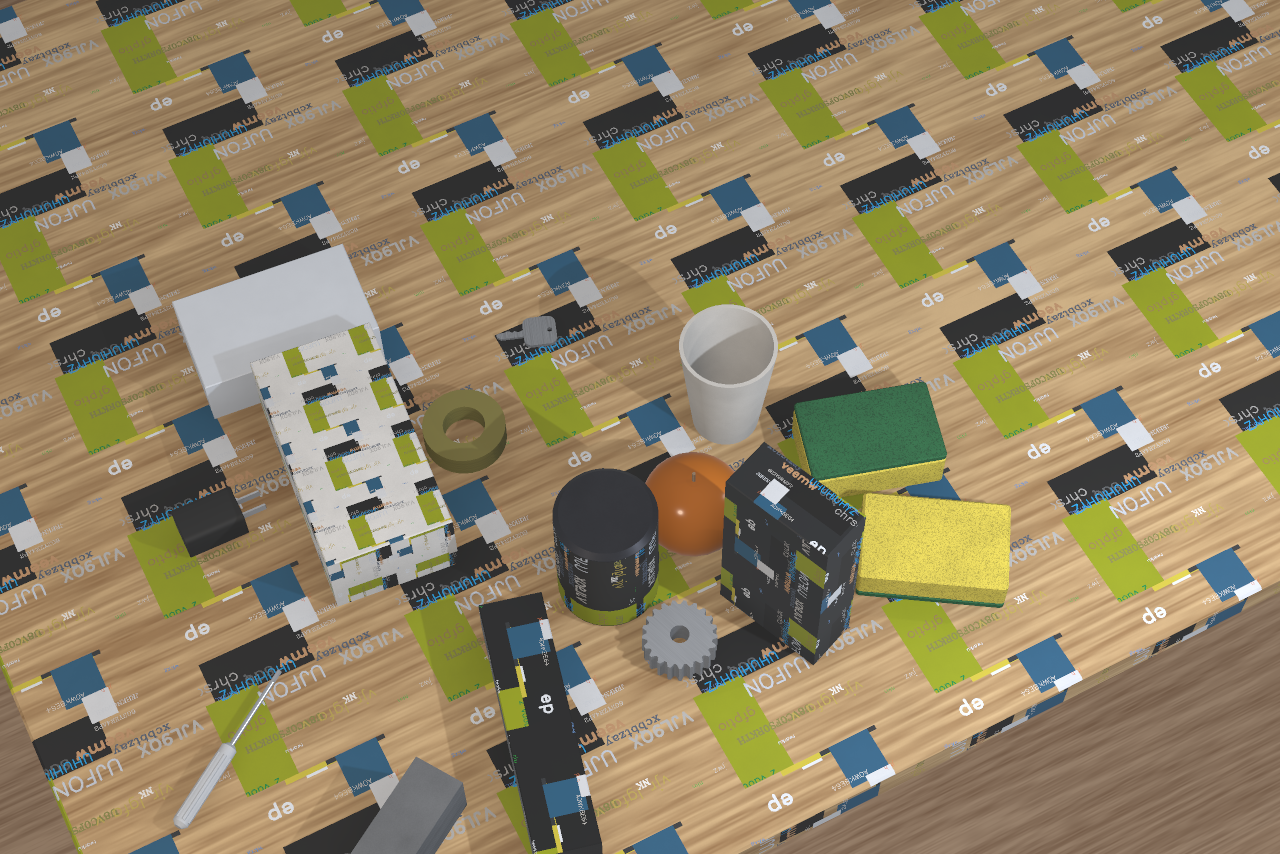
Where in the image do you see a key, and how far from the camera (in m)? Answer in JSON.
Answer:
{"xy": [534, 332], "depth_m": 1.818}

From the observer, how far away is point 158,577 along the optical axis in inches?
67.54

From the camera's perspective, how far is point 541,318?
1.825 metres

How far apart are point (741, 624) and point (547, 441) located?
0.694 feet

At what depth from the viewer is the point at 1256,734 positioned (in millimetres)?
2566

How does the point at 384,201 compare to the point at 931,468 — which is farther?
the point at 384,201

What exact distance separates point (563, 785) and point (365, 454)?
288mm

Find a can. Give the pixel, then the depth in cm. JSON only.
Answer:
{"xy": [606, 546], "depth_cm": 160.2}

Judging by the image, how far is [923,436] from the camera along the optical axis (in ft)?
5.664

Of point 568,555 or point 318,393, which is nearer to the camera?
point 568,555

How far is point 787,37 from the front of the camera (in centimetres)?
197.2

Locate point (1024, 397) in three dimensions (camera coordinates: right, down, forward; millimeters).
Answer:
(295, -23, 1788)

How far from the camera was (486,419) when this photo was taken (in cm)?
176.0

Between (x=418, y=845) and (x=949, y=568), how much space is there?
1.405ft

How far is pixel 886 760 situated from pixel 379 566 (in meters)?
0.387

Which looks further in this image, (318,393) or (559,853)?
(318,393)

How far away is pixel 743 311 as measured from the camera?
1.713 metres

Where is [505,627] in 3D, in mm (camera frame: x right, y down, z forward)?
(-95, 142, 1651)

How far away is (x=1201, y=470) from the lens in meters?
1.755
